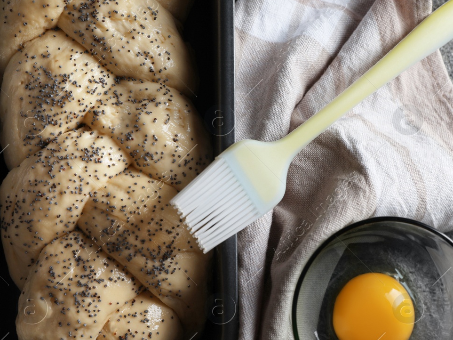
(1) Can you tell if the egg yolk is more than 47 centimetres away from the camera?
A. No B. Yes
Solution: A
(2) Distance of the pastry brush from the lens?
A. 56 centimetres B. 29 centimetres C. 214 centimetres D. 110 centimetres
Solution: B
(3) How far apart are the glass bowl near x=433, y=315 and the egg yolk near x=373, y=315 in real space, point to point?
A. 3 centimetres B. 2 centimetres
Solution: A
(4) How far does pixel x=441, y=157 lie from the point of view of this shot?
A. 19 centimetres B. 33 centimetres
Solution: B
